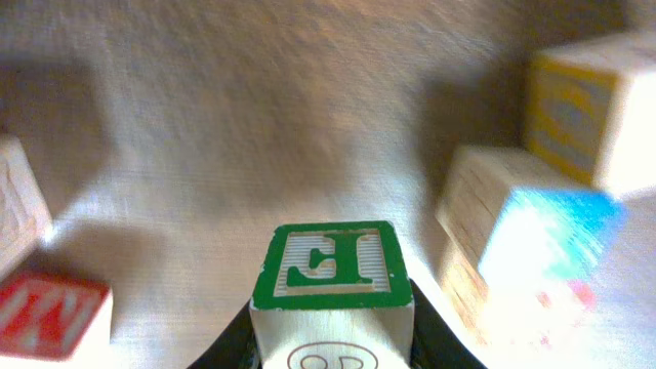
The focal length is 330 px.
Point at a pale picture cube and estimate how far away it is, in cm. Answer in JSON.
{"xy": [534, 226], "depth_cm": 8.5}
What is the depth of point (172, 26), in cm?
8.3
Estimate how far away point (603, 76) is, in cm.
7.7
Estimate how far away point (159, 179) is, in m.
0.102
